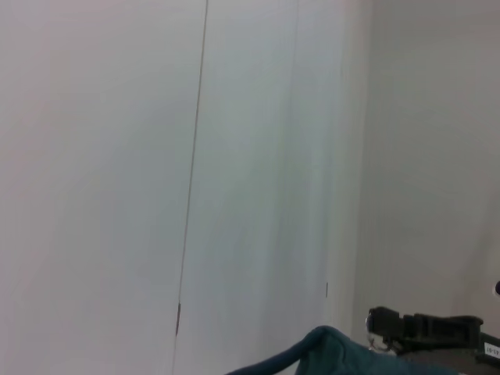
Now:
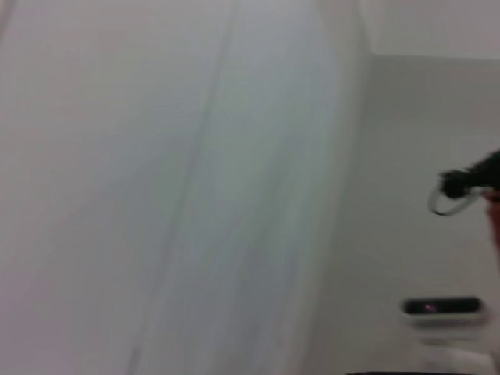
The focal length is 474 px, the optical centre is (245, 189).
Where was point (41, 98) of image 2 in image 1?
[11, 39]
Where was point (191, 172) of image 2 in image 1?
[195, 114]
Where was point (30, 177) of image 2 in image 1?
[15, 128]
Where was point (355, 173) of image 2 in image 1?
[372, 107]
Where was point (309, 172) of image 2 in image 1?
[322, 108]
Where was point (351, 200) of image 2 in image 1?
[370, 136]
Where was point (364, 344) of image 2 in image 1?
[403, 278]
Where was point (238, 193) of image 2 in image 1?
[249, 134]
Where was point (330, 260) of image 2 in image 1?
[357, 200]
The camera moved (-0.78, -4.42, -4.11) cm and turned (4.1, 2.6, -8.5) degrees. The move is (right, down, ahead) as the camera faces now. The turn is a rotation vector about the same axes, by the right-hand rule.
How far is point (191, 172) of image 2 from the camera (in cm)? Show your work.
In image 1: (195, 114)
Lens distortion: small
Without the rotation = (195, 114) rotated by (-4.1, -2.6, 8.5) degrees = (183, 140)
Parallax in y = 140 - 172 = -32 px
Pixels from centre = 140 - 189 = -49 px
Depth = (focal length * move down - pixels from centre * move ahead) / parallax = (474 * (-4.42) - (-49) * (-4.11)) / (-32) = (-2095.08 - 201.39) / (-32) = -2296.47 / (-32) = 71.8 cm
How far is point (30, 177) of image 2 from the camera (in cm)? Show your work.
In image 1: (15, 128)
Lens distortion: small
Without the rotation = (15, 128) rotated by (-4.1, -2.6, 8.5) degrees = (-1, 126)
Parallax in y = 126 - 177 = -51 px
Pixels from centre = 126 - 189 = -63 px
Depth = (focal length * move down - pixels from centre * move ahead) / parallax = (474 * (-4.42) - (-63) * (-4.11)) / (-51) = (-2095.08 - 258.93) / (-51) = -2354.01 / (-51) = 46.2 cm
